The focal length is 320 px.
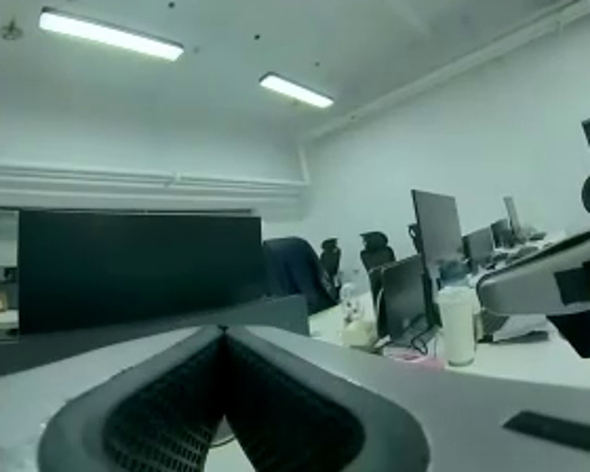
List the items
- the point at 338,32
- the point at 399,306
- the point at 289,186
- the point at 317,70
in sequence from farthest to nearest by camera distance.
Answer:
1. the point at 289,186
2. the point at 317,70
3. the point at 338,32
4. the point at 399,306

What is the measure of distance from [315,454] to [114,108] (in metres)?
3.815

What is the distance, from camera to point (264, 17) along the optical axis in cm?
275.8

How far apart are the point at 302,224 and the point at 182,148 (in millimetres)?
2244

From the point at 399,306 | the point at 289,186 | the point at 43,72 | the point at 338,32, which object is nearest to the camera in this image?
the point at 399,306

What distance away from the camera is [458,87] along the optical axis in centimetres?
362.0

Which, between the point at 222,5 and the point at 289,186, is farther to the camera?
the point at 289,186

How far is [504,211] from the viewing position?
134.82 inches

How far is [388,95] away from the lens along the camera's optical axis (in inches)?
154.65

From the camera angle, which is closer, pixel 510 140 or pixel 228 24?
pixel 228 24

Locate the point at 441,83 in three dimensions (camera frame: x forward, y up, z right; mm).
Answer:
(3736, 1837, 1936)

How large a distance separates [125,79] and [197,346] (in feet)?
12.624

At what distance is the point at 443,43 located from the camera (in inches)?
138.38

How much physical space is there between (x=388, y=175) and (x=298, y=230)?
1.577 metres

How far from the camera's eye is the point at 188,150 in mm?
3623

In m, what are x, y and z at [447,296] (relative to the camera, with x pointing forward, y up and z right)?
(0.810, -0.156, 0.383)

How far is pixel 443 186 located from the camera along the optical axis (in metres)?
3.818

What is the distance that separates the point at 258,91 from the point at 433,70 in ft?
7.418

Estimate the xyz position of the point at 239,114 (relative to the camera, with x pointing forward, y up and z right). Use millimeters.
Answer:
(4294, 1730, -759)

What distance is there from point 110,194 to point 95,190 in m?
0.177

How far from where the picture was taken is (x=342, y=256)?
4.617 m

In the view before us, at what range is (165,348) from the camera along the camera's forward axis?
3.65 inches

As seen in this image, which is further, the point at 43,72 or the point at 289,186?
the point at 289,186
